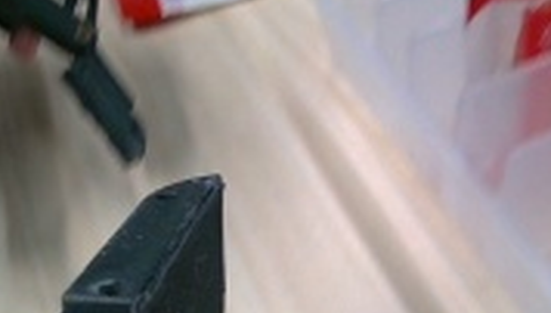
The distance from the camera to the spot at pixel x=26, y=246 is 26.0 centimetres.
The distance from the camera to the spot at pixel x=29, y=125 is 30.5 centimetres.
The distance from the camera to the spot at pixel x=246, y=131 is 27.8 centimetres.
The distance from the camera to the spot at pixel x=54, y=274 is 24.9 centimetres.
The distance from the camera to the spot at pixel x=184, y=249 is 7.9 centimetres.
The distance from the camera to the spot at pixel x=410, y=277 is 21.8 centimetres.
